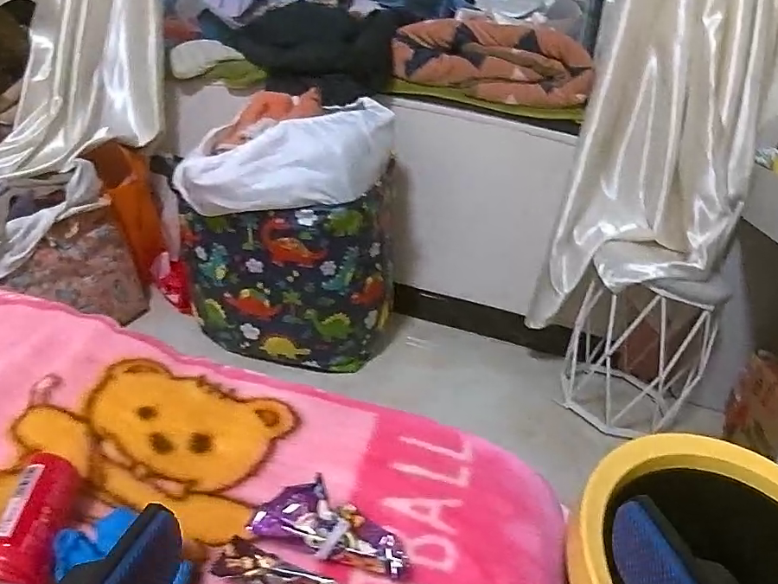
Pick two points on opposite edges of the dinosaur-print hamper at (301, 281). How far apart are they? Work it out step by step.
Real size ≈ 49.2 cm
Endpoints: (191, 291), (391, 273)
Size in the image = sqrt((391 - 191)^2 + (291 - 273)^2) = 201 px
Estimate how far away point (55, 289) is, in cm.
108.7
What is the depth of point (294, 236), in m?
1.06
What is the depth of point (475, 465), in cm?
35.8
